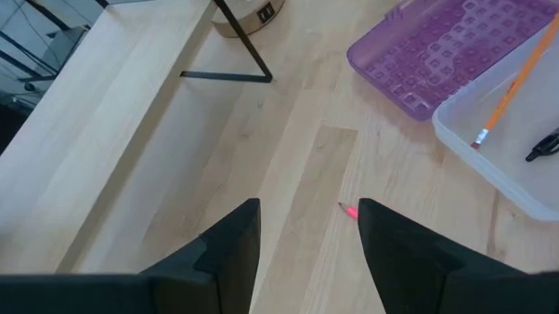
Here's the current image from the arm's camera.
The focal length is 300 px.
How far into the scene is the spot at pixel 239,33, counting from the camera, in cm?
36.1 cm.

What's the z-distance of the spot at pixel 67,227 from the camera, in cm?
Looks like 24.7 cm.

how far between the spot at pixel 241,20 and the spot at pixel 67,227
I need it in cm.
Best guess: 38.3 cm.

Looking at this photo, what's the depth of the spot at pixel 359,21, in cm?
42.1 cm.

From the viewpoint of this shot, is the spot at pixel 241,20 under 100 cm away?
Yes

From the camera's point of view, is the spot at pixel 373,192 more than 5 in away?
Yes

